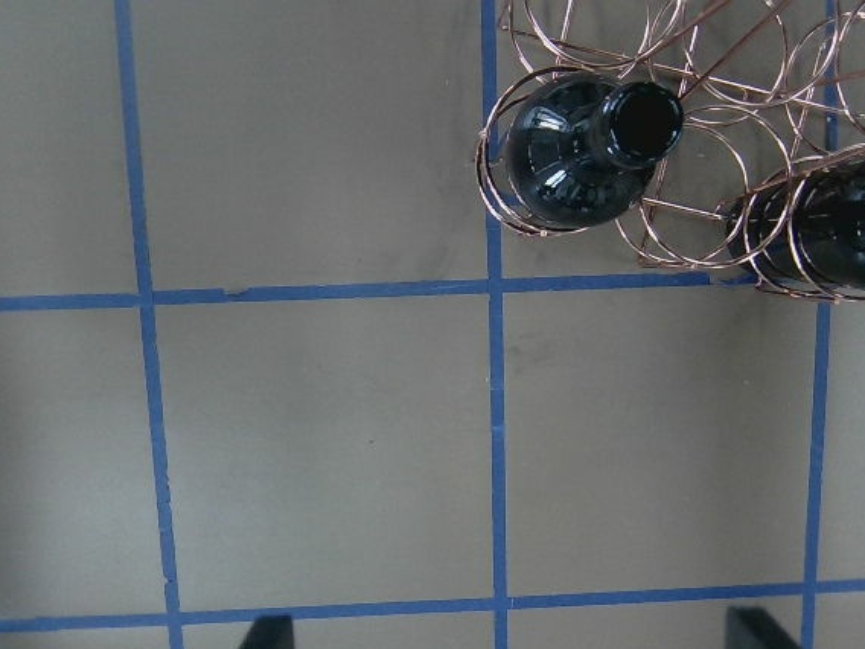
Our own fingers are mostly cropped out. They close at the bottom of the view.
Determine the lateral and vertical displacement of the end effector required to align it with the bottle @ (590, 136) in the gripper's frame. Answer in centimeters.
4.2 to the right; 13.4 up
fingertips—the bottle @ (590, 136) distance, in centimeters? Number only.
19.6
